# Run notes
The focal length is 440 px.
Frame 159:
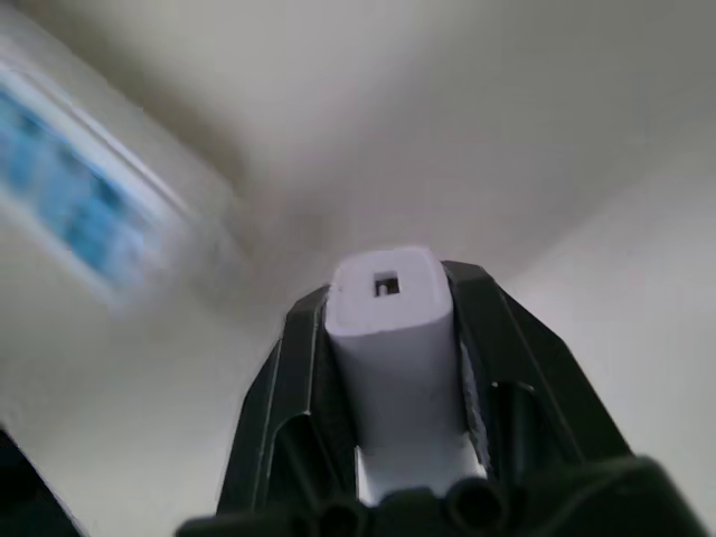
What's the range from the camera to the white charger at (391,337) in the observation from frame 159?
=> Around 2.8 inches.
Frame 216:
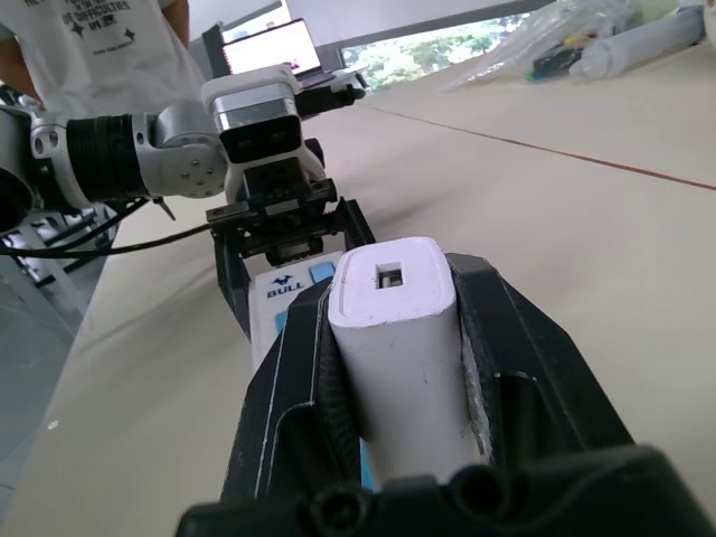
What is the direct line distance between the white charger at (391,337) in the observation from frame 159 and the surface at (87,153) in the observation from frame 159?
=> Around 4.8 inches.
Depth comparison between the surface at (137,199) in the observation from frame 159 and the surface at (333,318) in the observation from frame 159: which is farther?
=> The surface at (137,199) in the observation from frame 159.
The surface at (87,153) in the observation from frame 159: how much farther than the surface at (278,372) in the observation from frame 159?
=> Around 2.8 inches.
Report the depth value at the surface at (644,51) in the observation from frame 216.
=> Around 19.4 inches.
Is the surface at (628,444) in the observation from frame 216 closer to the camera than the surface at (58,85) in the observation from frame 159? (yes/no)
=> Yes.
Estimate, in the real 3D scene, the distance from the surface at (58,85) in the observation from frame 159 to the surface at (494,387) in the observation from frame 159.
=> Around 6.2 inches.
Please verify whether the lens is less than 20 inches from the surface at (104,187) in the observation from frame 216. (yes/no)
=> Yes.
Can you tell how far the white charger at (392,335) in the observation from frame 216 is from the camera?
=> Around 2.8 inches.
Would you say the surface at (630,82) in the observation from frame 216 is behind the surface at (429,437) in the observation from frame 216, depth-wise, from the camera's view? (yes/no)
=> Yes.
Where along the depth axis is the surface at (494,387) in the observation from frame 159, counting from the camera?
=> Around 2.4 inches.
